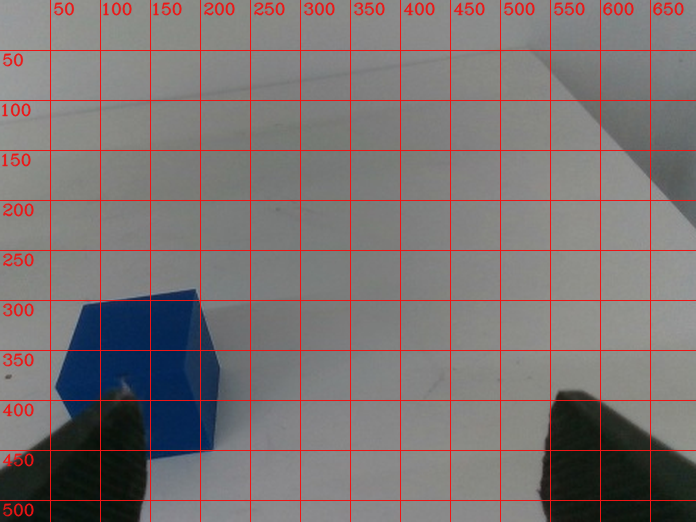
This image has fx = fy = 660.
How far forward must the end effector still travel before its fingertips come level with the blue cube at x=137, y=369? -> About 12 cm
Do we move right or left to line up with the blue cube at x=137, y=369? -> Left
